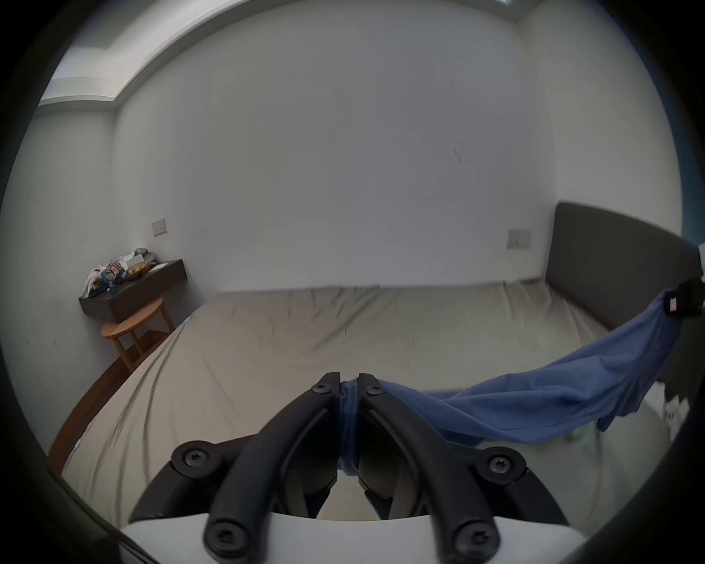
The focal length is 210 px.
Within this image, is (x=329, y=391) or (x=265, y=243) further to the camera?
(x=265, y=243)

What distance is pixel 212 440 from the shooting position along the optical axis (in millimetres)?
319

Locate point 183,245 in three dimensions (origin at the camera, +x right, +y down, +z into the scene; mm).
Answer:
(-1062, -235, 1019)

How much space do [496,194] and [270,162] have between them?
3.584 ft

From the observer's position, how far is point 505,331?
1.992 ft

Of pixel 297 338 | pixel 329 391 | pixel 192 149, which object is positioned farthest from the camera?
pixel 192 149

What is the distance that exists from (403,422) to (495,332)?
741 millimetres

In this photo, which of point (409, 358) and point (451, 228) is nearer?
point (409, 358)

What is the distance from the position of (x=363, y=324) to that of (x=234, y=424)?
0.527 meters

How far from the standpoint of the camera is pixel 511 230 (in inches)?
33.83

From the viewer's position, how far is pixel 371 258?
980 millimetres

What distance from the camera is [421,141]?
2.469 ft

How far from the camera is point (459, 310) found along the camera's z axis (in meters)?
0.772

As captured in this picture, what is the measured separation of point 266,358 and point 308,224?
24.33 inches

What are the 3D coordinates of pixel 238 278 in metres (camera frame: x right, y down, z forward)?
(-0.654, -0.027, 1.076)

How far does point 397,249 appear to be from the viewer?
0.954 metres

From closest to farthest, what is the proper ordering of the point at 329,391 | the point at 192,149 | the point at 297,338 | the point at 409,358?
the point at 329,391, the point at 409,358, the point at 297,338, the point at 192,149

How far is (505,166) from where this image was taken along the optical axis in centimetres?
74.0

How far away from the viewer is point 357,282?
40.67 inches

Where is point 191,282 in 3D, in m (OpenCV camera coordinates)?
(-1.071, -0.002, 1.119)

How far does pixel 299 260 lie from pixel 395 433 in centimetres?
100.4

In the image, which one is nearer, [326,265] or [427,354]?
[427,354]

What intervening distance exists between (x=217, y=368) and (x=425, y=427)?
70.8cm
